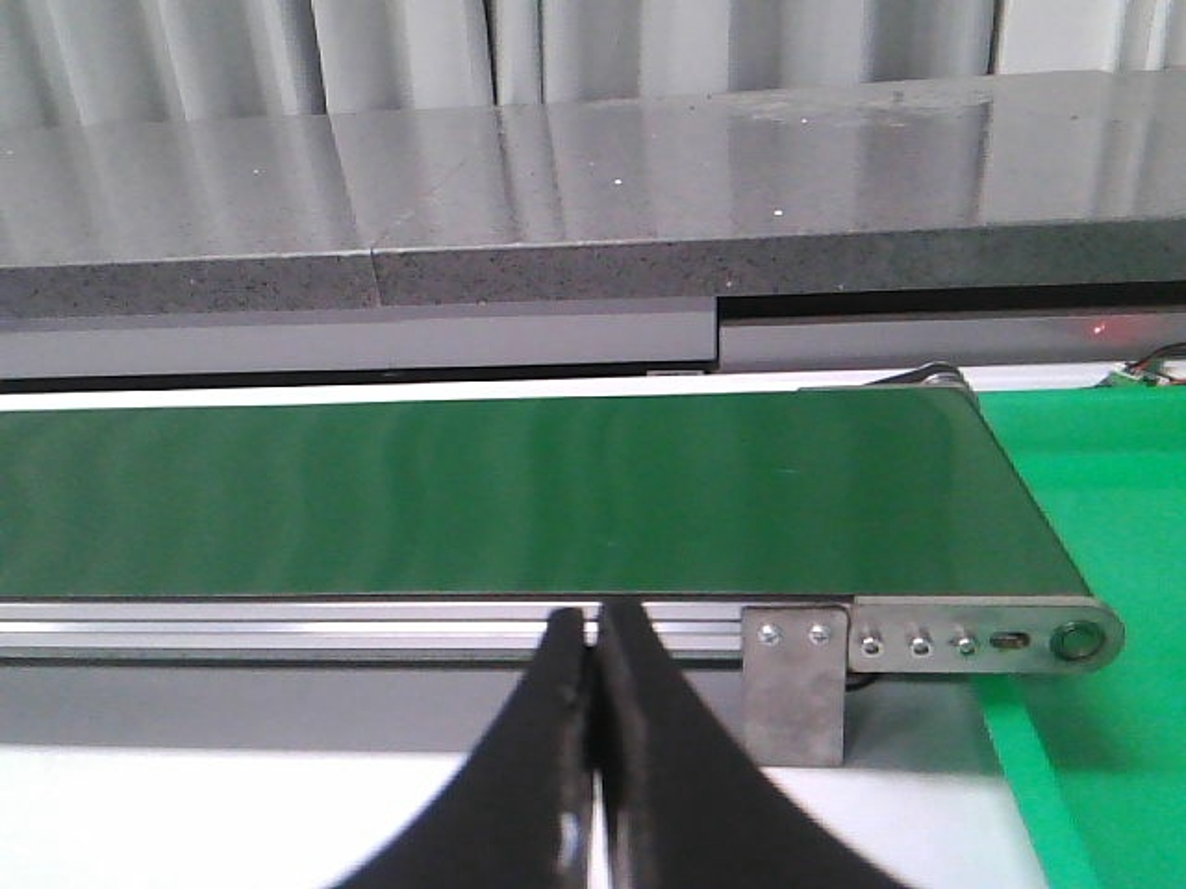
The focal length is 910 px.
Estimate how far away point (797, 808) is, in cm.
7.1
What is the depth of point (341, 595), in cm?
31.2
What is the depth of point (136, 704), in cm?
37.2
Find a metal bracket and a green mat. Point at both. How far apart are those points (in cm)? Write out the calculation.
Metal bracket: at (797, 676), depth ≈ 30.4 cm
Green mat: at (1094, 741), depth ≈ 31.9 cm
Difference in the image plane ≈ 10.9 cm
Depth difference = 31.9 − 30.4 = 1.5 cm
Total distance = √(difference in the image plane² + depth difference²) = √(10.9² + 1.5²) = 11.0 cm
